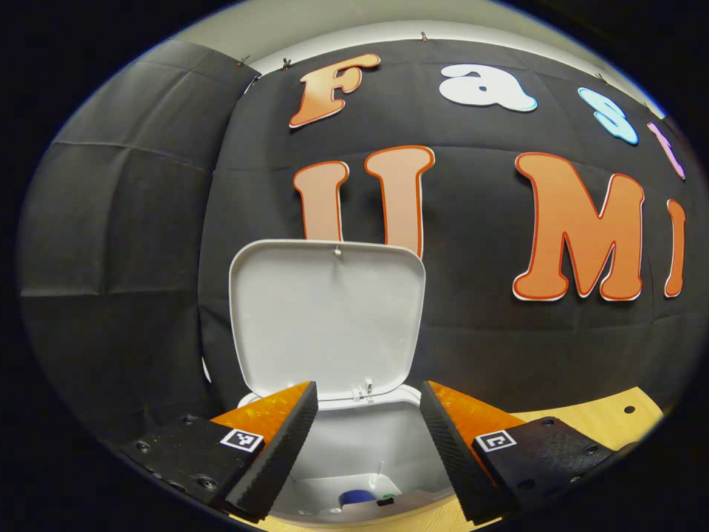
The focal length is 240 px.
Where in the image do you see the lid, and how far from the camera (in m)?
(328, 318), 0.230 m

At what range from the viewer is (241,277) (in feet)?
0.635

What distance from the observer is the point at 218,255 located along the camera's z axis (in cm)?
57.4

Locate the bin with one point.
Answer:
(368, 451)

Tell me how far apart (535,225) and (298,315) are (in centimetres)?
41.1

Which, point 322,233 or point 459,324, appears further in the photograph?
point 322,233

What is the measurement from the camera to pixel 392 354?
0.262m

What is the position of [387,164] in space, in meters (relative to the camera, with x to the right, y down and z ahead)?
(0.059, -0.214, 0.400)

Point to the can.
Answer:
(356, 497)

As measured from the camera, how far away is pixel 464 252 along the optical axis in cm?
39.0

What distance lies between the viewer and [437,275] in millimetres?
415

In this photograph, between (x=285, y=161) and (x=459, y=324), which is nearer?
(x=459, y=324)

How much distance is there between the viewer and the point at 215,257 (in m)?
0.576

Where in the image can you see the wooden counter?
(603, 417)

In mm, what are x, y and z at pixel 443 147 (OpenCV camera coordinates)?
(172, -267, 389)

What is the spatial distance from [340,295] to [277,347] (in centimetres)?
8.9

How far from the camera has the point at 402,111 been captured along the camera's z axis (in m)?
0.421

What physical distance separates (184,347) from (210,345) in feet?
0.285

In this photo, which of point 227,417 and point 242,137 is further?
point 242,137

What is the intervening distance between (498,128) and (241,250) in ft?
1.692

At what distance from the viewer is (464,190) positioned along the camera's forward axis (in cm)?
37.9
